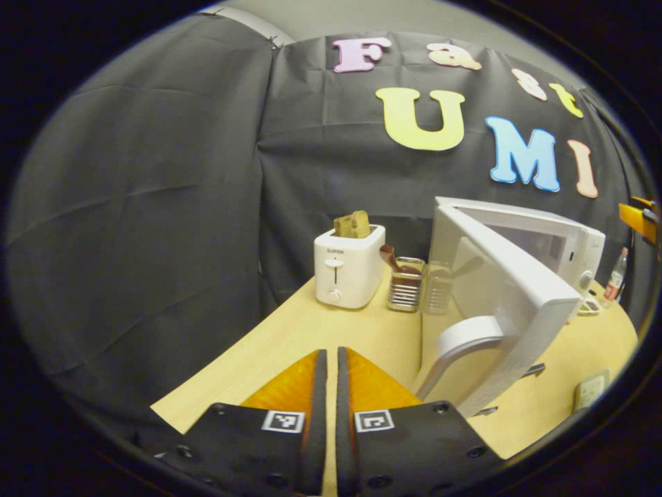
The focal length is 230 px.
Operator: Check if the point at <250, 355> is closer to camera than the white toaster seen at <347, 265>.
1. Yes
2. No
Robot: 1. Yes
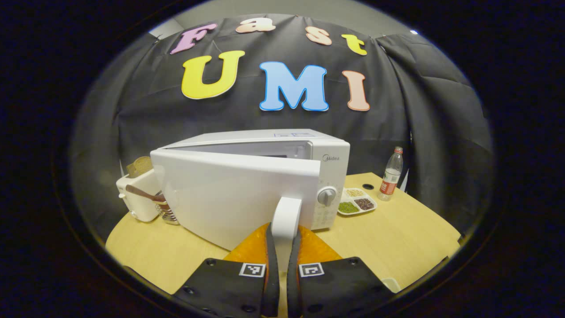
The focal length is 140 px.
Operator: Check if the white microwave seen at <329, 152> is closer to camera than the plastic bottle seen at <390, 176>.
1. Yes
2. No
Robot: 1. Yes
